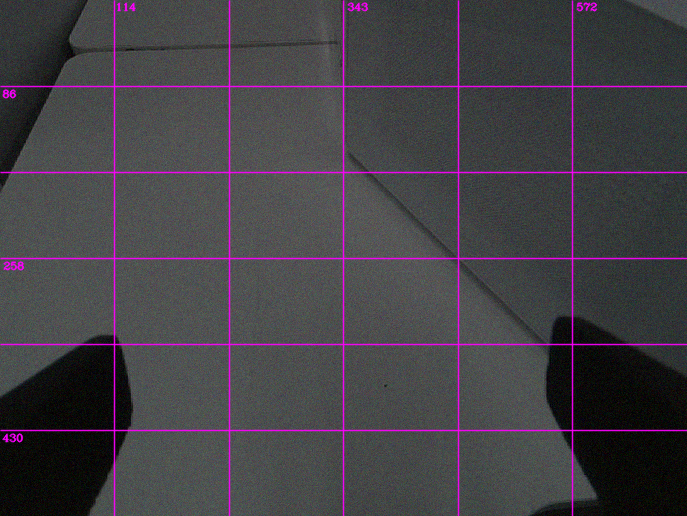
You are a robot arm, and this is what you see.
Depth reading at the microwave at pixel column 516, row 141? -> I'd say 13.5 in.
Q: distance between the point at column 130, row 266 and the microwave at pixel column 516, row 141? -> Around 13.0 in, point to point.
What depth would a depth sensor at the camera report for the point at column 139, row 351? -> It's 16.0 in away.
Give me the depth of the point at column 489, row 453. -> 13.9 in, roughly.
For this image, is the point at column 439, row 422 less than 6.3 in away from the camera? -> No
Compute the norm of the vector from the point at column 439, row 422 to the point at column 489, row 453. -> Straight line: 1.5 in.
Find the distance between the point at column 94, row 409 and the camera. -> 4.1 in.
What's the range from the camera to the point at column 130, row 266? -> Approximately 18.1 in.
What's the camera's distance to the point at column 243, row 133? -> I'd say 22.8 in.
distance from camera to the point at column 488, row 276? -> Its depth is about 17.0 in.
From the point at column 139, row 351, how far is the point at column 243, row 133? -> Just about 10.6 in.
